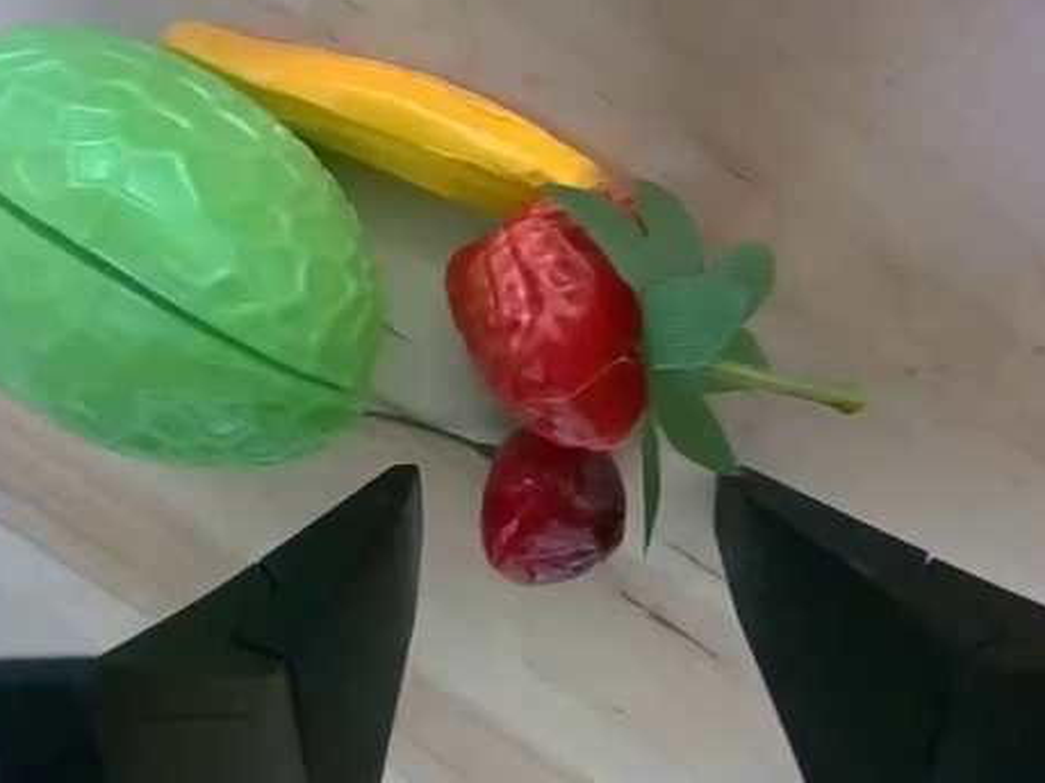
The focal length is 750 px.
- In a coordinate system for this image where y increases upward, would the leafy strawberry near (556, 326) get a higher y value than the yellow banana?
- No
- If a scanner bar swept this photo starting at its right side, which would it pass over sooner, the yellow banana or the lime-green fruit near (112, 235)?
- The yellow banana
- If the camera were centred on the yellow banana and should pan to centre the lime-green fruit near (112, 235), which pan direction would be an error, right or left?
- Right
